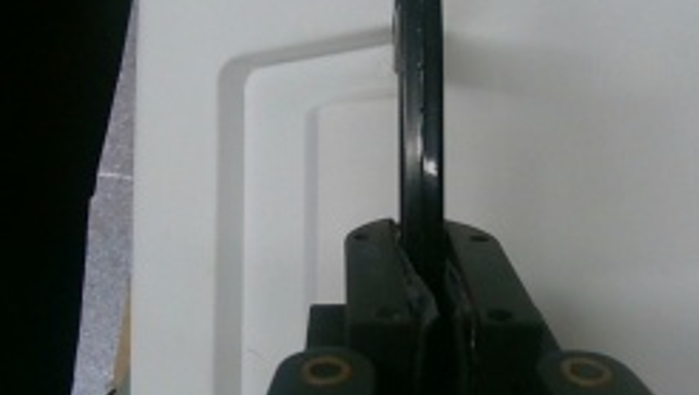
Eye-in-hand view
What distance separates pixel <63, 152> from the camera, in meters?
1.108 m

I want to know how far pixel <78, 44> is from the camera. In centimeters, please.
108.2 cm

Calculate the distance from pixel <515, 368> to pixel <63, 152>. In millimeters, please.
1163 mm

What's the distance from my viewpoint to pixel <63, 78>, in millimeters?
1078 mm

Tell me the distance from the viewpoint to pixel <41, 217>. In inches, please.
43.2 in

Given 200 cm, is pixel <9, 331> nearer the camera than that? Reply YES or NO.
YES

